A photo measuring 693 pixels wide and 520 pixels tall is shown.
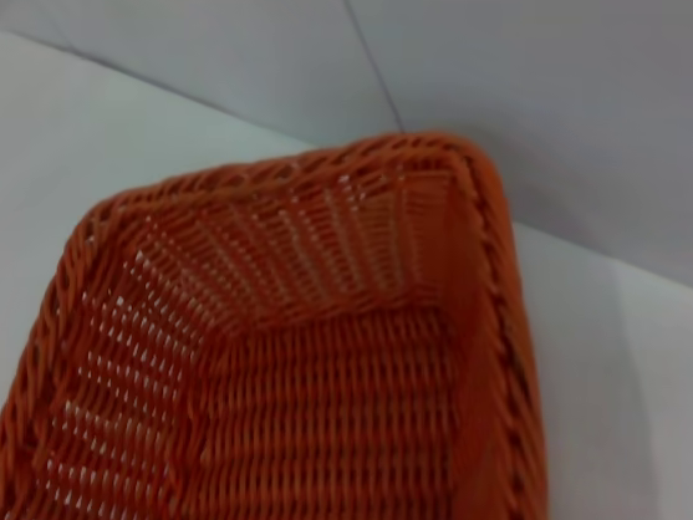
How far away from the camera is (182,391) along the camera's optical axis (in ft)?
1.25

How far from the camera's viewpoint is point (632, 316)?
333 mm

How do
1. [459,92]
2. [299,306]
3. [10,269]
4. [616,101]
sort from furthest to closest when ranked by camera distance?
1. [10,269]
2. [299,306]
3. [459,92]
4. [616,101]

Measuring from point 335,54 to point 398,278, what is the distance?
11.0 cm

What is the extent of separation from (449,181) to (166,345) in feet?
0.56

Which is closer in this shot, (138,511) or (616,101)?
(616,101)

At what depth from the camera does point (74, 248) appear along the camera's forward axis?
0.34 meters

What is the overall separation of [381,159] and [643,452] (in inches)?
6.12

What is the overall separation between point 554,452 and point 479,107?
0.15m

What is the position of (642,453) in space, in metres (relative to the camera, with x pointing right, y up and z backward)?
(0.117, -0.076, -0.299)

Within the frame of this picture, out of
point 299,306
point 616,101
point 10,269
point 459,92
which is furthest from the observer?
point 10,269

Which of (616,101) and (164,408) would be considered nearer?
(616,101)

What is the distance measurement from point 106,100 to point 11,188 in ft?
0.33

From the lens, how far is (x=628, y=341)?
328mm

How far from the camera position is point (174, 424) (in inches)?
14.64

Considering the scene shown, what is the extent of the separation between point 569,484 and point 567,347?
0.202 feet

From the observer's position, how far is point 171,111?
0.56 meters

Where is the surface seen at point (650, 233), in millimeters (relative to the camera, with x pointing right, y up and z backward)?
(125, 11, -312)

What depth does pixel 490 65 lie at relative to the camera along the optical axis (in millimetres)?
284

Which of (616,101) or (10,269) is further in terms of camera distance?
(10,269)

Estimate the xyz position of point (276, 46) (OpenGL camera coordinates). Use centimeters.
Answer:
(-3.6, 10.9, -38.6)

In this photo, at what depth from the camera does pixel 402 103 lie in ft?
1.15

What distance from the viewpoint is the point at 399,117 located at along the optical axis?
364mm
